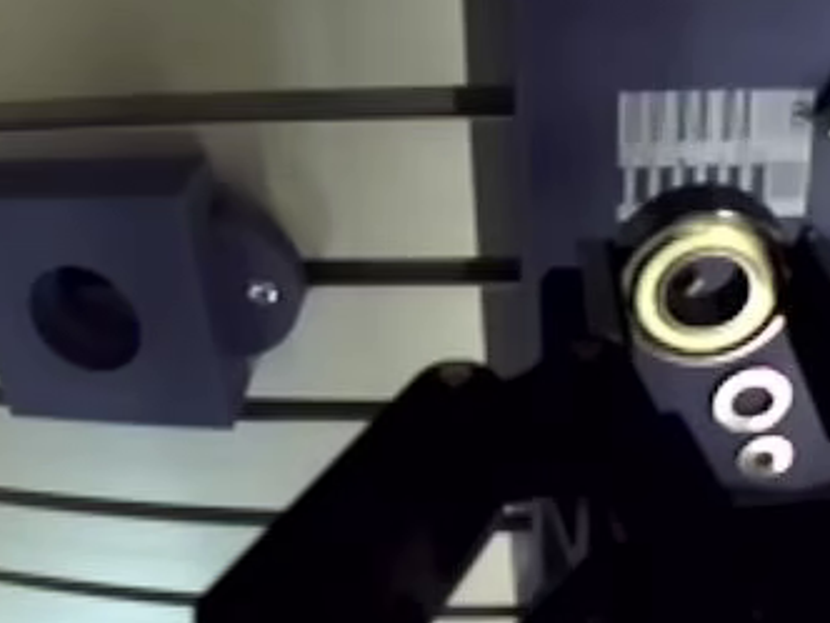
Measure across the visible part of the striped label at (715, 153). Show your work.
True span ≈ 5.0 cm
Endpoints: (619, 156), (812, 151)
Span in the image = √((812 - 619)² + (156 - 151)²) = 193 px
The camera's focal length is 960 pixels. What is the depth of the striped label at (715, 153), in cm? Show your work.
Depth = focal length × true span / span in the image = 960 × 5.0 / 193 = 24.9 cm
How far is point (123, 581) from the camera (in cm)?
32.4
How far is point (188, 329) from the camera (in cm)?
23.9
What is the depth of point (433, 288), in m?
0.265
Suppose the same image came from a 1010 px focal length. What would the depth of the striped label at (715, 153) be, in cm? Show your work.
Depth = focal length × true span / span in the image = 1010 × 5.0 / 193 = 26.2 cm
